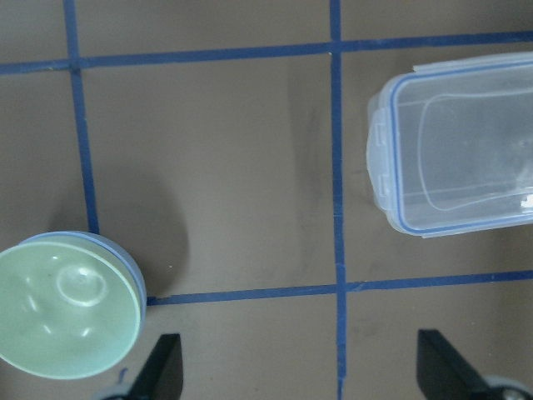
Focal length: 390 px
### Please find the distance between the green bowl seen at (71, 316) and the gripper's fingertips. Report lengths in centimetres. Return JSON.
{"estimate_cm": 32.7}

